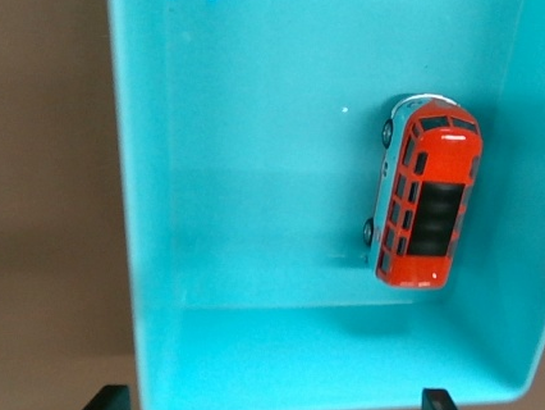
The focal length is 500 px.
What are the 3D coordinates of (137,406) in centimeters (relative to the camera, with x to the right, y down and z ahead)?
(-10.7, 16.1, 39.9)

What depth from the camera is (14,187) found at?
0.319 metres

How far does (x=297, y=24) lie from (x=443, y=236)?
0.157m

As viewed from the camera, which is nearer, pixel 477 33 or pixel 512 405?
pixel 477 33

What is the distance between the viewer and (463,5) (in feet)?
0.976

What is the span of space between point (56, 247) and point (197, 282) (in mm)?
95

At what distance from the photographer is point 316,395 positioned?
0.297 meters

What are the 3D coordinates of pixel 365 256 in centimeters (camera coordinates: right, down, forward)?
(6.9, 3.8, 36.2)

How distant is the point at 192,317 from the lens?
357 millimetres

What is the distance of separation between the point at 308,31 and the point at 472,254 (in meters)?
0.195

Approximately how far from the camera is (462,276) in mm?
363

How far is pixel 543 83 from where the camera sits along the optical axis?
0.922 ft

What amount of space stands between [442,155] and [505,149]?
0.210 feet

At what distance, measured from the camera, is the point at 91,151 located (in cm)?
31.4

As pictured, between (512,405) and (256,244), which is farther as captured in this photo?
(512,405)

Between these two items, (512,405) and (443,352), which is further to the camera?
(512,405)

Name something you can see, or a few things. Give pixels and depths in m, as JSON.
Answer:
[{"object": "box", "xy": [233, 63], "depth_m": 0.300}, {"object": "bus", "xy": [427, 192], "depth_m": 0.293}]

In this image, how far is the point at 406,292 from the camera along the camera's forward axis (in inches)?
14.91
